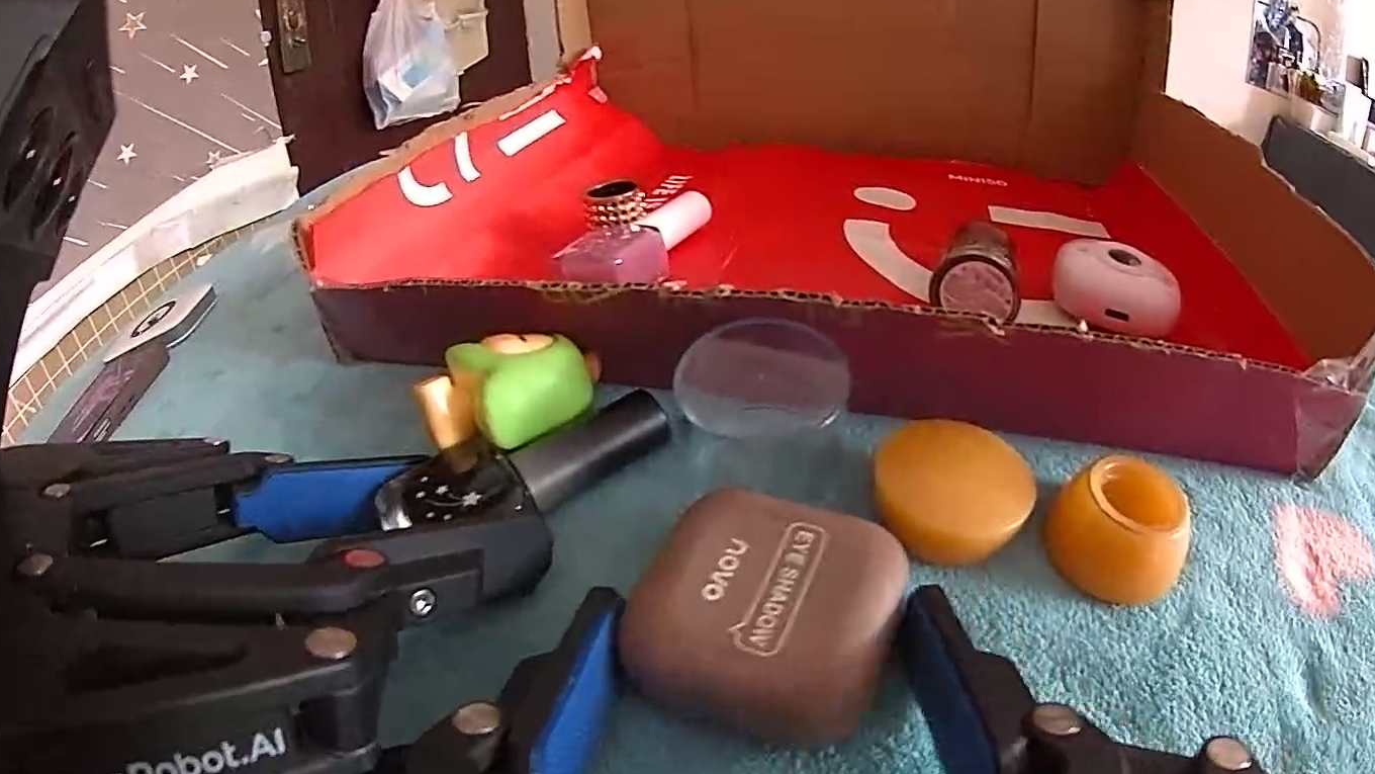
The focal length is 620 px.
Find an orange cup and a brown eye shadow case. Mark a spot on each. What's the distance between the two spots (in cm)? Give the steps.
Orange cup: at (1117, 532), depth ≈ 11.7 cm
Brown eye shadow case: at (763, 614), depth ≈ 10.4 cm
Offset in the image plane ≈ 7.7 cm
Depth offset = 11.7 - 10.4 = 1.3 cm
Distance = √(offset in the image plane² + depth offset²) = √(7.7² + 1.3²) = 7.8 cm
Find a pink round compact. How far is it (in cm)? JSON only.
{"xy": [1106, 285], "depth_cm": 18.9}
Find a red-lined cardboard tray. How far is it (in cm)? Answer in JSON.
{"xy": [853, 102], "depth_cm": 33.6}
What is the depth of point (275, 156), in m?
0.62
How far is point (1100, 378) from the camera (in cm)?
13.5
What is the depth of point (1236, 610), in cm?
11.4
